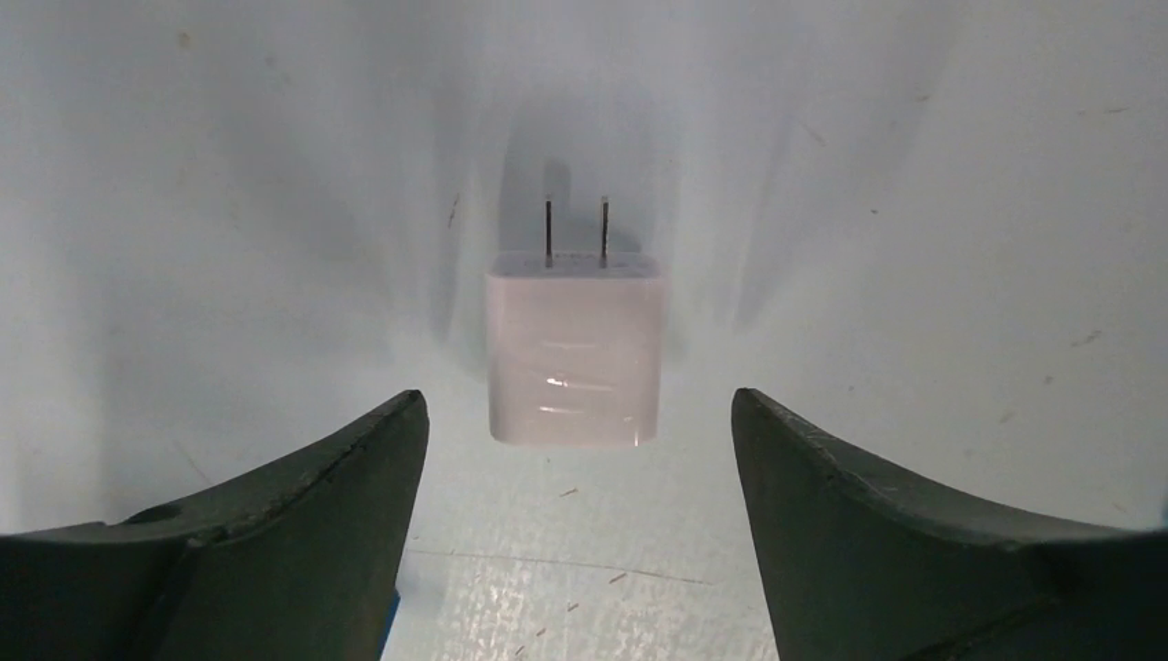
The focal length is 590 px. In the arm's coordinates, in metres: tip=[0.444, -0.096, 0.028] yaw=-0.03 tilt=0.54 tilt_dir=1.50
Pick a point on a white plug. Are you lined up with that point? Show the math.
White plug: pixel (577, 355)
Spot straight below the gripper: (578, 402)
Error right in the image ≈ 0.000 m
Error up in the image ≈ 0.016 m
Image right, in the arm's axes = (cos(yaw), sin(yaw)) = (cos(-0.03), sin(-0.03)) = (1.000, -0.030)
Image up, in the arm's axes = (-sin(yaw), cos(yaw)) = (0.030, 1.000)
Move = error right × image right + error up × image up = 0.000 × (1.000, -0.030) + 0.016 × (0.030, 1.000) = (0.000, 0.016) m
Target = tip + move = (0.444, -0.096) + (0.000, 0.016) = (0.444, -0.080) m
Length of the move = √(0.000² + 0.016²) = 0.016 m
Lined up (within 0.02 m)? 0.016 < 0.02, so yes
